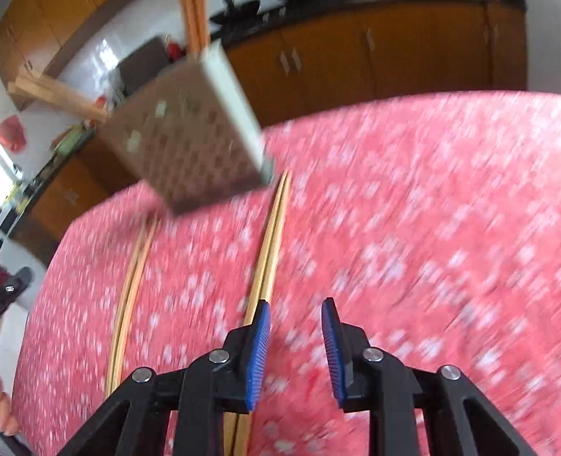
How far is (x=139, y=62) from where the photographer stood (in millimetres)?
1406

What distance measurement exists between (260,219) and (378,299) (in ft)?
0.417

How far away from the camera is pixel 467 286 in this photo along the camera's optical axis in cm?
12.4

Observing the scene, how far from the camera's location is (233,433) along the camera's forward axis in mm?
116

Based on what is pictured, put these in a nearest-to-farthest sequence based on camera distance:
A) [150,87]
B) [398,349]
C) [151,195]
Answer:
1. [398,349]
2. [150,87]
3. [151,195]

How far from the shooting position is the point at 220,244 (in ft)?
0.751

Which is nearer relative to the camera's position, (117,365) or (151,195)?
(117,365)

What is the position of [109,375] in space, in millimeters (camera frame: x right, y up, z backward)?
(-163, -133, -172)

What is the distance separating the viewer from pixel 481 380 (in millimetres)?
86

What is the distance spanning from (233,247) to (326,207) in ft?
0.281

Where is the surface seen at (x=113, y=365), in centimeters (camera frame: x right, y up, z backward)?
(-15.9, -12.4, -17.9)

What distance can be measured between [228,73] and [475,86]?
1.638m

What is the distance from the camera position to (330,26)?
943mm

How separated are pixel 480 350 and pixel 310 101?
137.5cm

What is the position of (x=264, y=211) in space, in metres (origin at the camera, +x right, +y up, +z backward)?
(-0.015, 0.015, -0.236)

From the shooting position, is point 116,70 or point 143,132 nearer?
point 143,132

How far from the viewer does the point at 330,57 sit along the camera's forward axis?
1.065 metres

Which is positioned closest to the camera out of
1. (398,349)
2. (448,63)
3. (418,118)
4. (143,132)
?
(398,349)

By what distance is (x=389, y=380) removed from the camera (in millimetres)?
61

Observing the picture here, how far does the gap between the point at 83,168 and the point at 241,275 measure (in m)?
1.919

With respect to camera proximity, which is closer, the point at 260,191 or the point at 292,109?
the point at 260,191

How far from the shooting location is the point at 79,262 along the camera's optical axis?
1.137ft

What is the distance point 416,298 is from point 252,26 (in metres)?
1.464
